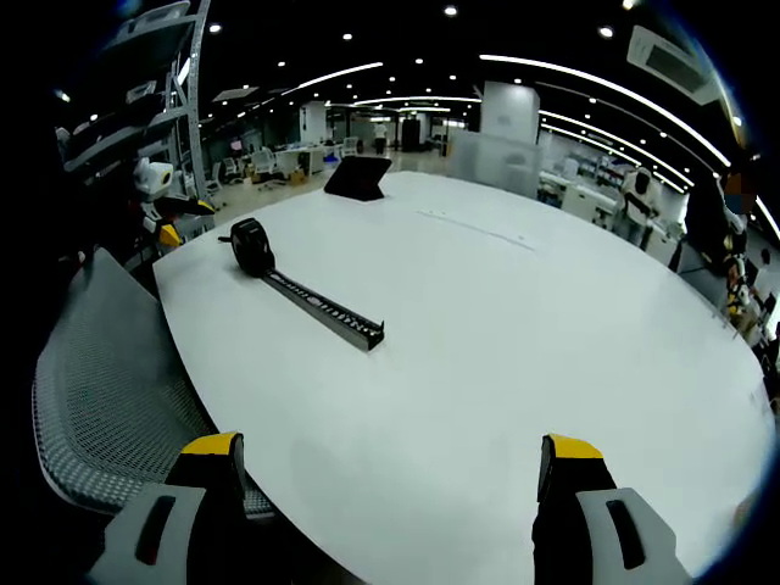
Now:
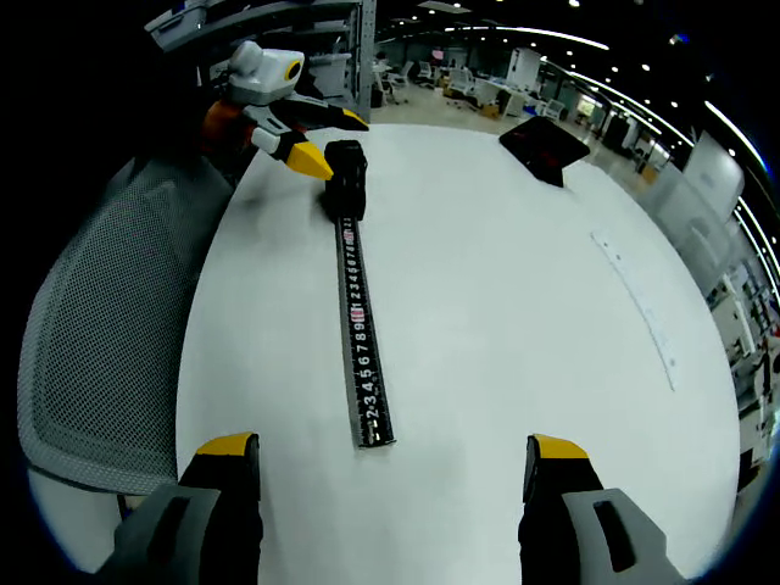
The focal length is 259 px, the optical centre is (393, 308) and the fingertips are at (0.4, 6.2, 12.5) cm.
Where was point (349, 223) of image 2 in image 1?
[272, 271]
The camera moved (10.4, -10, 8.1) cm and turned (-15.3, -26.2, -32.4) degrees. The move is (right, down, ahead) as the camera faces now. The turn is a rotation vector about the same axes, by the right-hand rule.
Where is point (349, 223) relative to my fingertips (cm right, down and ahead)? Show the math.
Same point in image 1: (272, 271)
Lens distortion: too large to triangulate
Depth ≈ 25.7 cm
Right of the camera ≈ -4.7 cm
Down from the camera ≈ -8.8 cm
From the fingertips = (right, down, depth) - fingertips = (-4.7, -8.8, 25.7) - (0.4, 6.2, 12.5) = (-5.1, -15.0, 13.2) cm
Is that point where the fingertips would close? no
